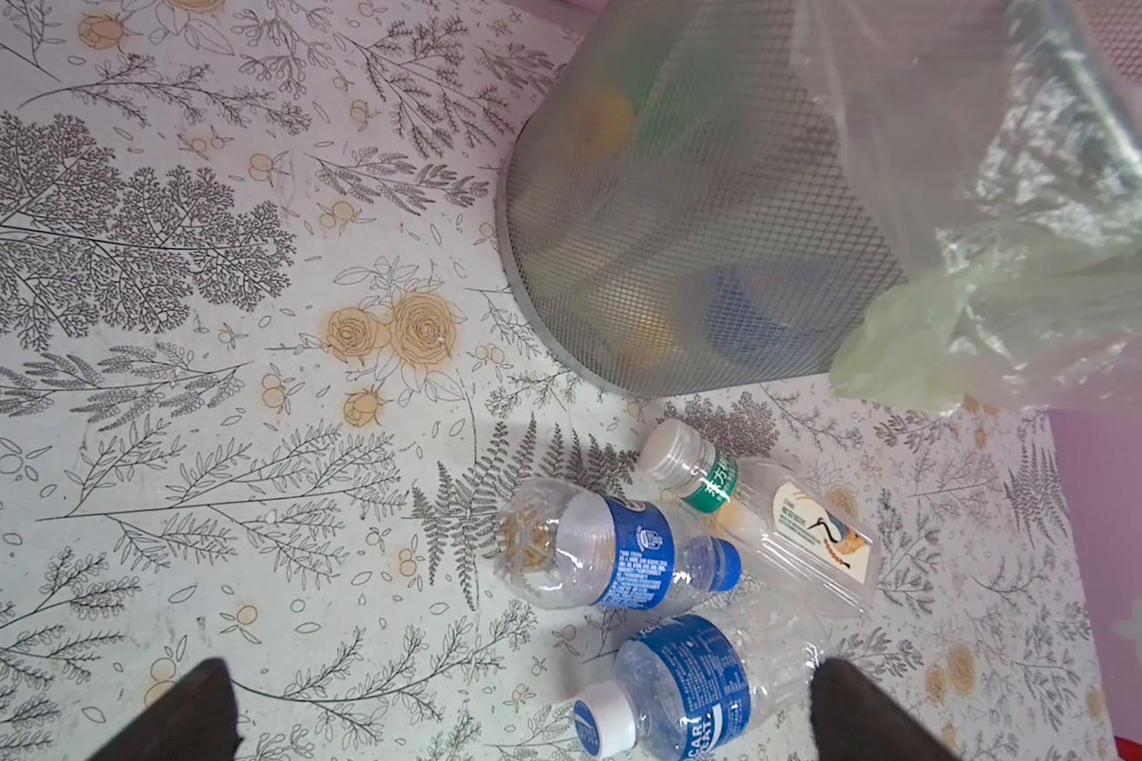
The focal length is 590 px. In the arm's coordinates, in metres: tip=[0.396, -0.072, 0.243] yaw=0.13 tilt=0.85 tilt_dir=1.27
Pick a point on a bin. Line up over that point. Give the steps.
Bin: at (714, 164)
Going straight down, the gripper lands at: (320, 592)
Error right in the picture: about 0.104 m
Error up in the picture: about 0.148 m
Picture right, in the arm's axes = (cos(yaw), sin(yaw)) = (cos(0.13), sin(0.13)) = (0.992, 0.130)
Picture up, in the arm's axes = (-sin(yaw), cos(yaw)) = (-0.130, 0.992)
Move = error right * picture right + error up * picture up = 0.104 * (0.992, 0.130) + 0.148 * (-0.130, 0.992) = (0.084, 0.160) m
Target = tip + move = (0.396, -0.072) + (0.084, 0.160) = (0.480, 0.088) m
Distance to move = sqrt(0.084^2 + 0.160^2) = 0.181 m
Lined up before moving (within 0.02 m)? 0.181 >= 0.02, so no
